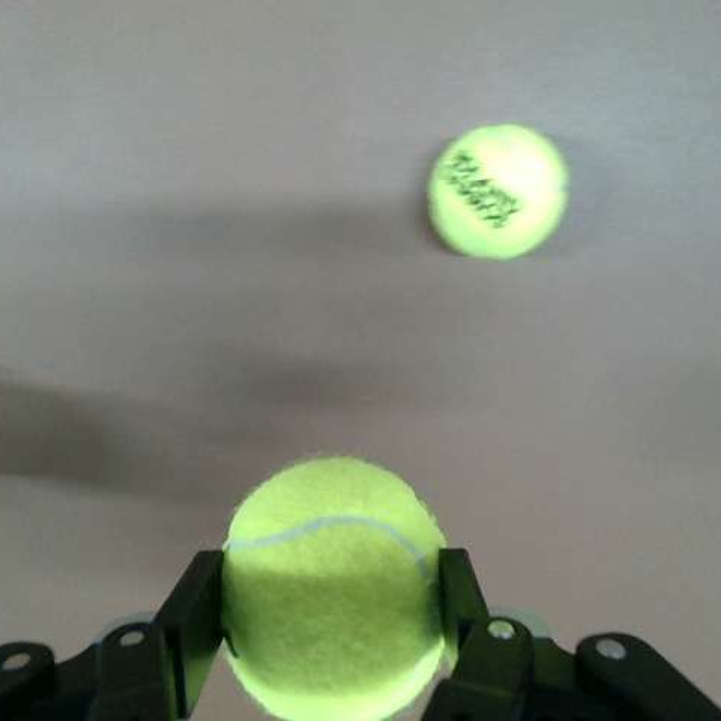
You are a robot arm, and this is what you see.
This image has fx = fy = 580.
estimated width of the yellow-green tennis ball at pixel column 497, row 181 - 6.9 cm
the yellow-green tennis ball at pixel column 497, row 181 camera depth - 27.8 cm
